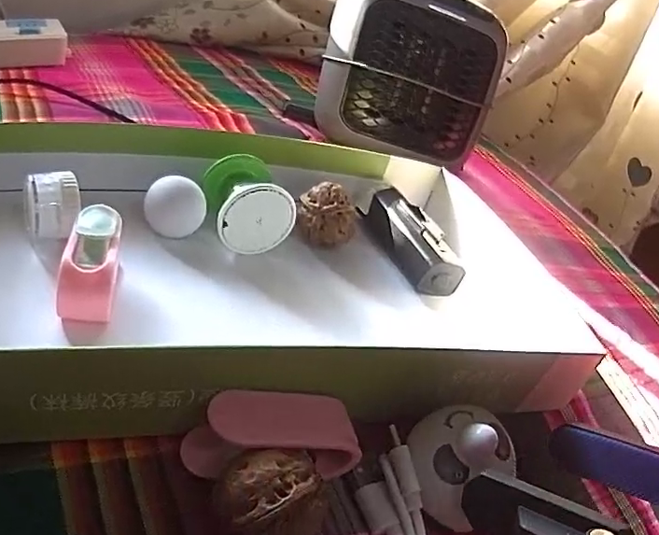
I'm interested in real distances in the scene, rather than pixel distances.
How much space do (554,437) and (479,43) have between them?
26.7 cm

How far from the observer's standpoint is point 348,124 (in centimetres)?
38.4

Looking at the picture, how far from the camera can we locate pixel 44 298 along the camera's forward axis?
7.14 inches

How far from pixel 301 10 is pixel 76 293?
20.47 inches

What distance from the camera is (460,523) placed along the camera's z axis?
0.163 meters

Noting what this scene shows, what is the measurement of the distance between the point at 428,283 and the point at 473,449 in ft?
0.358

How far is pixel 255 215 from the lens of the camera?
0.763 ft

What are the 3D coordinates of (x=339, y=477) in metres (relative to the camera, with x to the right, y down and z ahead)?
(0.004, 0.062, 0.165)

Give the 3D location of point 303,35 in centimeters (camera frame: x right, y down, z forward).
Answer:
(-1.4, -24.8, 58.3)

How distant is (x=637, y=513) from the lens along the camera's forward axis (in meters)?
0.210

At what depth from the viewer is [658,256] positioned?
3.306 ft

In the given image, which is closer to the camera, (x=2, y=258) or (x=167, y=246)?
(x=2, y=258)

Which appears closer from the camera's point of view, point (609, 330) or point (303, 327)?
point (303, 327)

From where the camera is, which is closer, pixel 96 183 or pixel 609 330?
pixel 96 183

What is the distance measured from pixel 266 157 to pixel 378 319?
0.097 metres

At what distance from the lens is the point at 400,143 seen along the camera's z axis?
39.3 cm

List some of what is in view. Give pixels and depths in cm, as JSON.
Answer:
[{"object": "loose walnut", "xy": [271, 497], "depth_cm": 12.7}, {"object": "green-walled box", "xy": [257, 376], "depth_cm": 15.0}]

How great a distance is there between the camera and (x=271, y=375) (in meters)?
0.152
